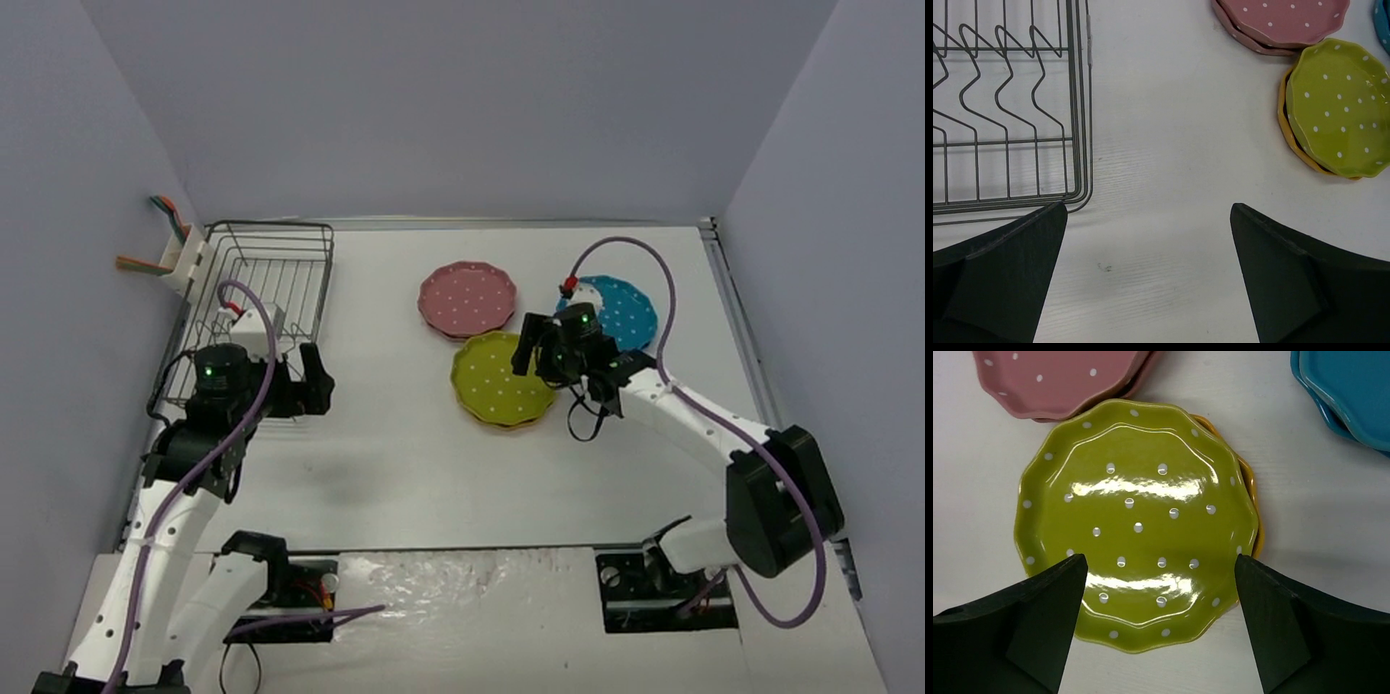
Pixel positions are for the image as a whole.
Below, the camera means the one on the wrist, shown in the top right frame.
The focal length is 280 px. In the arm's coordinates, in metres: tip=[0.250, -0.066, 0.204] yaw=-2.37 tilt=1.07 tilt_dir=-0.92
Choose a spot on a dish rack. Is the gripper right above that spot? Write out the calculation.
Dish rack: at (1081, 107)
Where the gripper would land: (1121, 217)
Error right in the picture ≈ -0.052 m
Error up in the picture ≈ 0.132 m
Picture right, in the arm's axes = (cos(yaw), sin(yaw)) = (cos(-2.37), sin(-2.37)) = (-0.717, -0.697)
Picture up, in the arm's axes = (-sin(yaw), cos(yaw)) = (0.697, -0.717)
Move = error right × picture right + error up × picture up = -0.052 × (-0.717, -0.697) + 0.132 × (0.697, -0.717) = (0.129, -0.058) m
New position = tip + move = (0.250, -0.066) + (0.129, -0.058) = (0.379, -0.124) m
Distance to move = √(0.129² + (-0.058)²) = 0.141 m
Lined up (within 0.02 m)? 0.141 ≥ 0.02, so no
